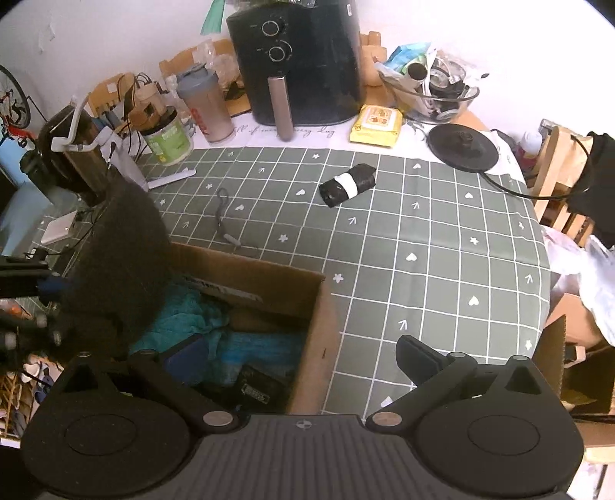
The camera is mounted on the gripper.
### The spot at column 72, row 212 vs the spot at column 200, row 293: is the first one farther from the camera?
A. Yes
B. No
A.

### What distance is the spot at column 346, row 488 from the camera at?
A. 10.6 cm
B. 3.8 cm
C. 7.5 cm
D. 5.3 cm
B.

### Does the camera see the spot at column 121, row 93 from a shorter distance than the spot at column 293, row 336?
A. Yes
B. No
B.

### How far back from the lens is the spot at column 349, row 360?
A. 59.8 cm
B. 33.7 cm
B.

